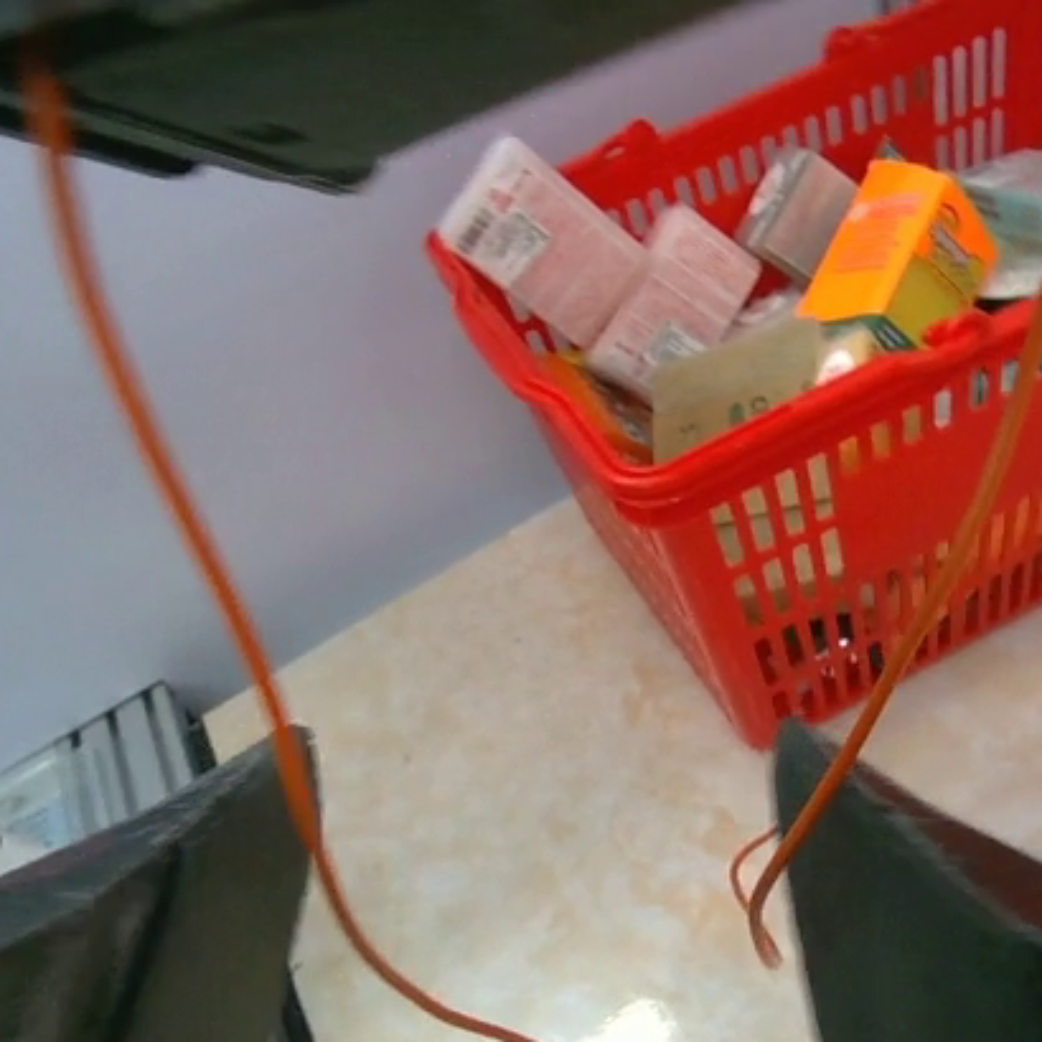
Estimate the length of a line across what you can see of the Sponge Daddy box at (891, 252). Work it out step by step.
Real size ≈ 9.3 cm
Edge pixels: (838, 226), (975, 295)
Size in pixels = sqrt((975 - 838)^2 + (295 - 226)^2) = 153 px
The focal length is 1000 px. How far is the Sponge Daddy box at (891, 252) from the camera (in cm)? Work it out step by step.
Depth = focal length * real size / size in pixels = 1000 * 9.3 / 153 = 60.8 cm
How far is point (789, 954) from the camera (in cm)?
48.4
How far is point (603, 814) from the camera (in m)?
0.570
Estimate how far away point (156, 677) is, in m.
0.753
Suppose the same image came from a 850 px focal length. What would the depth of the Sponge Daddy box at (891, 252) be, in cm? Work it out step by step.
Depth = focal length * real size / size in pixels = 850 * 9.3 / 153 = 51.7 cm
